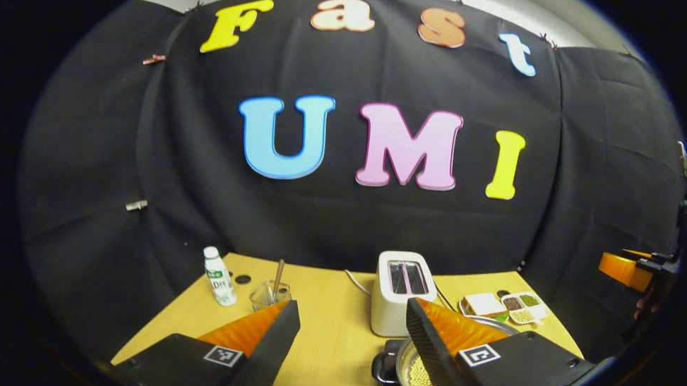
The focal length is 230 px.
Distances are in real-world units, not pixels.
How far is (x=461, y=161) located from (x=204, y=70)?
42.38 inches

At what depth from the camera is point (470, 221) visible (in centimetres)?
77.4

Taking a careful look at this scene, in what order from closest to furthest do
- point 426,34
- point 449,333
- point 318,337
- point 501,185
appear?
point 449,333 < point 318,337 < point 426,34 < point 501,185

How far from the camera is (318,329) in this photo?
474 mm

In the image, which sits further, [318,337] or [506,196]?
[506,196]

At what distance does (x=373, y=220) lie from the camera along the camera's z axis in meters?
0.796

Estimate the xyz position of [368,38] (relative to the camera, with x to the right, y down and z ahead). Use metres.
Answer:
(0.082, -0.626, 0.622)

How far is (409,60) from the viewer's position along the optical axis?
63.3cm

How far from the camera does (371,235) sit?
0.807 metres

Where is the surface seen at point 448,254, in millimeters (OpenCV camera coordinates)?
(418, 276, 800)

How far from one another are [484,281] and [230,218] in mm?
1000

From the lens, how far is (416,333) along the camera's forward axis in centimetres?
10.6

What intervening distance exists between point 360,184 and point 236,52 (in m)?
0.765

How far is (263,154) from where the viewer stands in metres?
0.739

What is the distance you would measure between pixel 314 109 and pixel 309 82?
4.56 inches

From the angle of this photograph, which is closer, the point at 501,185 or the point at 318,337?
the point at 318,337

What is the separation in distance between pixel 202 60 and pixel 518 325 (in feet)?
5.012

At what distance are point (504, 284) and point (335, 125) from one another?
90.6cm

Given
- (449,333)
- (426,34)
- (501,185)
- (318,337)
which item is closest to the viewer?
(449,333)

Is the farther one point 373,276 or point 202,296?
point 373,276

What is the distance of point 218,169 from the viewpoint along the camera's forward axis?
0.747 m

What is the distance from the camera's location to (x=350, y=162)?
74.6 centimetres

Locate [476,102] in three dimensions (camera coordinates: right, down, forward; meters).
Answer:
(0.475, -0.379, 0.656)
